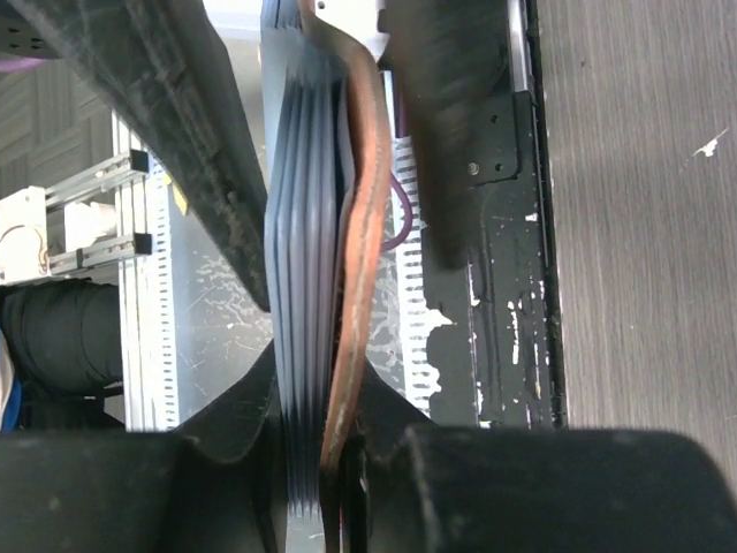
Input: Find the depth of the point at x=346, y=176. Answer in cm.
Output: Somewhere near 7.1 cm.
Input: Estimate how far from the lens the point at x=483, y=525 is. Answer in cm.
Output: Looks like 3.1 cm.
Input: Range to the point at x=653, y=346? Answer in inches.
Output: 14.4 in.
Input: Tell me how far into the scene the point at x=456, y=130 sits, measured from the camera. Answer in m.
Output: Approximately 0.437 m.
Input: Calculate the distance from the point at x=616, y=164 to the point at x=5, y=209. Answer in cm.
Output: 85.6 cm
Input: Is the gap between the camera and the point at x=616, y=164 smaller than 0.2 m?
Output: no
